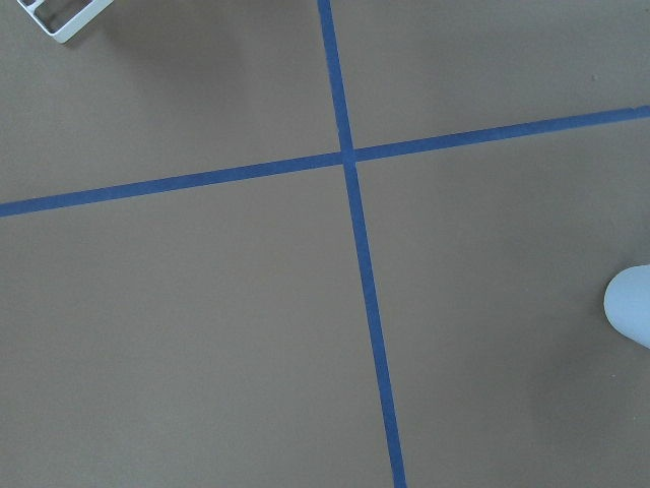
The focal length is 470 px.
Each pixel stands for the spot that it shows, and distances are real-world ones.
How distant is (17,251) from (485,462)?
0.407 meters

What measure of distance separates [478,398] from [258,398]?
177 mm

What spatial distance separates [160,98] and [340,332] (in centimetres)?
23.1

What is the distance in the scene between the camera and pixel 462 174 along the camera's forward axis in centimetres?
37.6

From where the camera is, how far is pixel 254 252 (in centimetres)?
37.1

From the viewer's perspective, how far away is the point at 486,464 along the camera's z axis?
38.3 centimetres

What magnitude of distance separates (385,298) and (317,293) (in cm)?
5.4

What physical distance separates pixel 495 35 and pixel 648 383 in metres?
0.310

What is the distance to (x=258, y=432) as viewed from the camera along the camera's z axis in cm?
37.5

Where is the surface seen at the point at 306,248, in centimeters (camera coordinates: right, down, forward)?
(-1.5, 0.1, 37.3)

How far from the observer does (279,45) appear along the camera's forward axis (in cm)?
36.8

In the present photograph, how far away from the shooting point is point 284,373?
0.375 metres

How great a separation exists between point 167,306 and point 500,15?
0.349 meters

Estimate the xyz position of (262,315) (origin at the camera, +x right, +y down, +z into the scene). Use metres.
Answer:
(-0.050, 0.054, 0.373)

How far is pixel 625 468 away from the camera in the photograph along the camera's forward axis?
38.8 cm

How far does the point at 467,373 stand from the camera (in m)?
0.381

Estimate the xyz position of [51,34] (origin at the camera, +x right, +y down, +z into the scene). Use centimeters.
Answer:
(-20.5, -15.9, 35.1)

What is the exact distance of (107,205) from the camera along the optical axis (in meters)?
0.366
